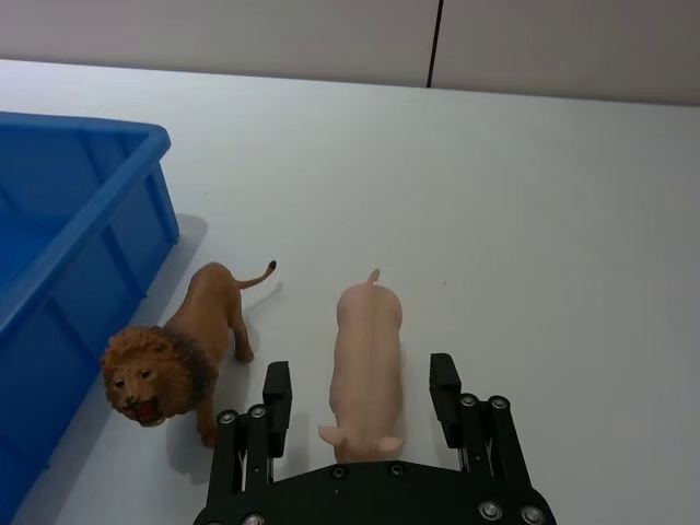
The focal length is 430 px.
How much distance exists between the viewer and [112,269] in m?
0.21

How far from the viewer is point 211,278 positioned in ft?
0.62

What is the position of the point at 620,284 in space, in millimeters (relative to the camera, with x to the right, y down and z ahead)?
(166, 13, 261)

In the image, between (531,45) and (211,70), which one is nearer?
(531,45)

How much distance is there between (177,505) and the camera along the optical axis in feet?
0.55

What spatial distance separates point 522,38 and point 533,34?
0.40 inches

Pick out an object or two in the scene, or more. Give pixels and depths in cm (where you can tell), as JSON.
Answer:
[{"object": "reddish-brown lion-like doll", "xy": [176, 350], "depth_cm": 14.8}, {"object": "pale pink pig doll", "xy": [366, 362], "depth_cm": 16.4}, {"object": "blue box", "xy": [66, 219]}]

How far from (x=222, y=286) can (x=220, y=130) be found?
0.788 ft

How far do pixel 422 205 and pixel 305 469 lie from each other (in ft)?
0.66

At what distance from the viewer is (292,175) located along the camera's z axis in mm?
339

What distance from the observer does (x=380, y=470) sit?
0.366 feet

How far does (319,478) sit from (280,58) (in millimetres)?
456

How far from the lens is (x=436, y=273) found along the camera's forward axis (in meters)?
0.27

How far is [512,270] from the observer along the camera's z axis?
10.57 inches

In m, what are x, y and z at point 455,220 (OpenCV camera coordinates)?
(0.075, -0.030, 0.304)

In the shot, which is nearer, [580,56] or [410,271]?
[410,271]

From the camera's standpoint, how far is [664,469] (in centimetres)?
18.2

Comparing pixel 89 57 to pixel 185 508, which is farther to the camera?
pixel 89 57
